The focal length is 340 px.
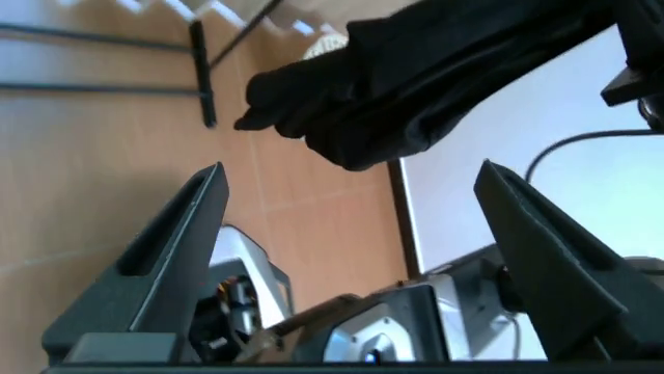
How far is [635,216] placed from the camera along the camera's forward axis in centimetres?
114.3

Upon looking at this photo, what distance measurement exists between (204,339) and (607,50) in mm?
1570

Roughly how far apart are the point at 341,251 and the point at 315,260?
0.152 m

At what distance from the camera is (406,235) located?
1.840 m

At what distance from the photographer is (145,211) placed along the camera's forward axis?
1.082m

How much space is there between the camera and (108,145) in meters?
1.042

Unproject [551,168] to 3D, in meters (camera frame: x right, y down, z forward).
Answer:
(0.854, -0.077, 1.305)

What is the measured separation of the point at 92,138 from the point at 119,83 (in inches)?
7.96

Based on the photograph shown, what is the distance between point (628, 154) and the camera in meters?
1.134

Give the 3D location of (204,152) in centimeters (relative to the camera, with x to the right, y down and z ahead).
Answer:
(-45.2, -13.2, 123.2)

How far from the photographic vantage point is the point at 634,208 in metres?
1.140

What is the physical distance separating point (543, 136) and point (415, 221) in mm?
723

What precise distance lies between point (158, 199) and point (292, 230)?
52.8 cm

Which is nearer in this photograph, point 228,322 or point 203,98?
point 228,322

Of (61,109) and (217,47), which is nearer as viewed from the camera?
(61,109)

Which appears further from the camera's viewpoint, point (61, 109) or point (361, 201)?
point (361, 201)

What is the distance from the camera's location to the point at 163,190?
1125 millimetres

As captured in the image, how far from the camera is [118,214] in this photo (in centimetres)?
103.3

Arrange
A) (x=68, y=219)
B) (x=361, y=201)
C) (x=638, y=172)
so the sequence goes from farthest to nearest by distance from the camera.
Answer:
1. (x=361, y=201)
2. (x=638, y=172)
3. (x=68, y=219)

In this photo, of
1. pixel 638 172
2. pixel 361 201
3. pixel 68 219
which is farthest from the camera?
pixel 361 201

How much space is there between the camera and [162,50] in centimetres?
118.9

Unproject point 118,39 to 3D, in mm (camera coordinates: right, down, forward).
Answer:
(-687, -484, 1100)

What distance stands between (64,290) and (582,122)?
1.740m
